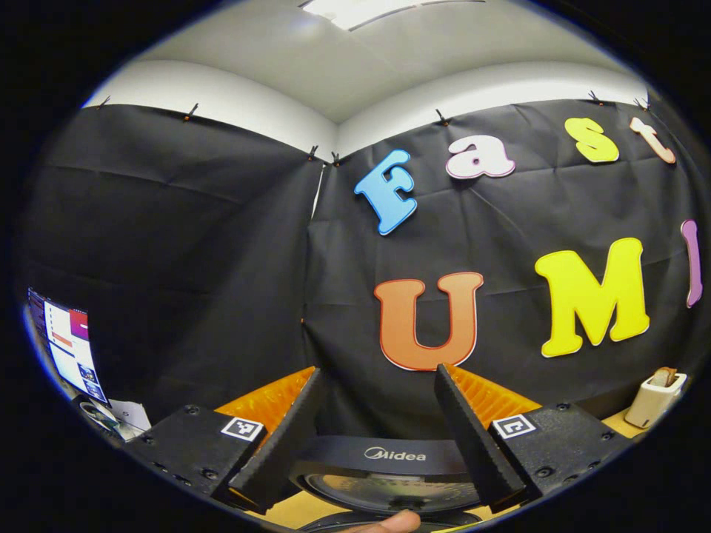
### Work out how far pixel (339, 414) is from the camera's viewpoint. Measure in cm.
I'd say 62.4 centimeters.

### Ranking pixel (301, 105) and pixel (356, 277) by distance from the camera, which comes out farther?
Pixel (301, 105) is farther.

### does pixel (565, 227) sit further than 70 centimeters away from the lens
No

